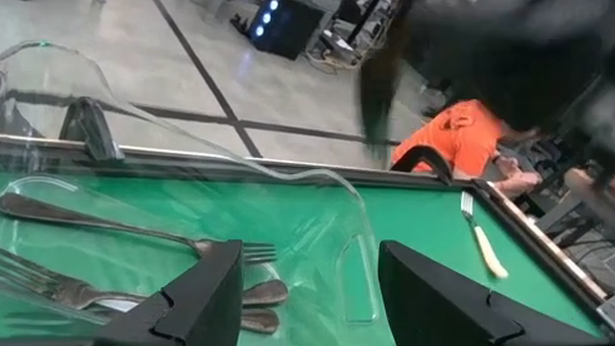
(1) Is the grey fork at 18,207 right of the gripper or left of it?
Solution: That's left.
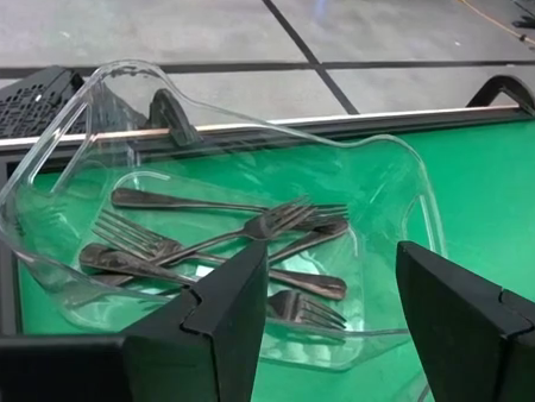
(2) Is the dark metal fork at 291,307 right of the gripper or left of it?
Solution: That's left.
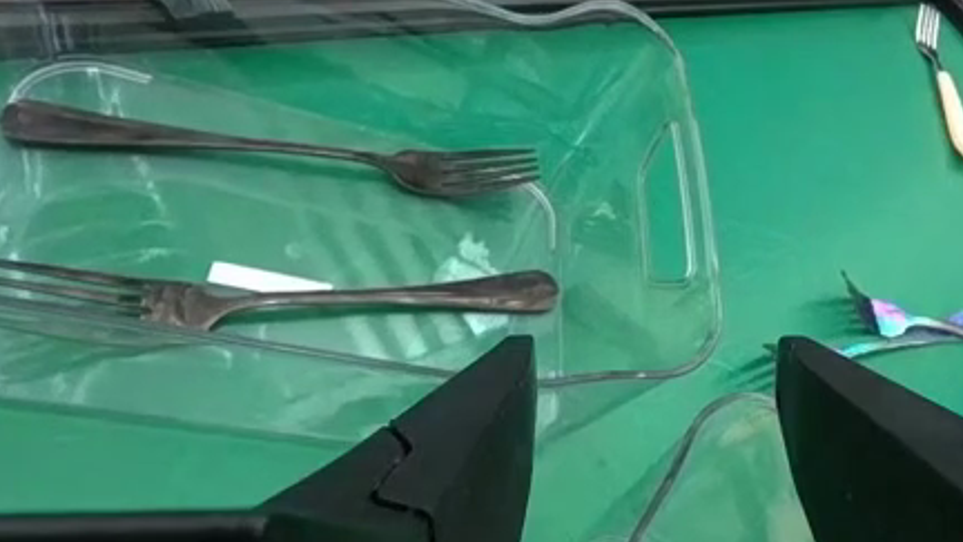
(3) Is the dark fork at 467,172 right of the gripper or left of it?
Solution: That's left.
